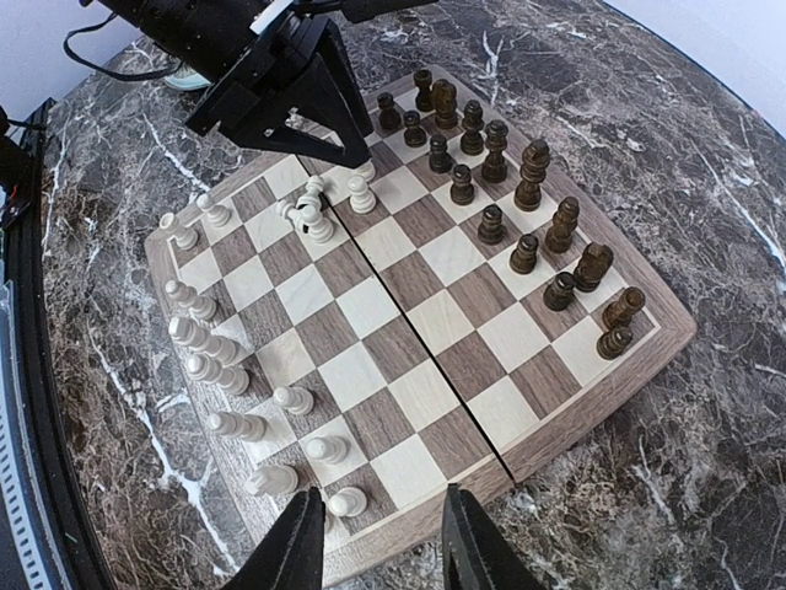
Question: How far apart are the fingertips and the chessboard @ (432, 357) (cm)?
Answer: 13.9

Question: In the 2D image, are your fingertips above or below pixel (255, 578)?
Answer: above

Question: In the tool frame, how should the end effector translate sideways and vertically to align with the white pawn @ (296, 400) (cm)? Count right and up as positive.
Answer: [-4.6, -5.5]

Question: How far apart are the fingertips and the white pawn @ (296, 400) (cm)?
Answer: 13.0

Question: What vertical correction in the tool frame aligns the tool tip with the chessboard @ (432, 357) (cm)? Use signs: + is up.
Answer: -4.2

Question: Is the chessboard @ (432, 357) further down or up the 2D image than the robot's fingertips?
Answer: up

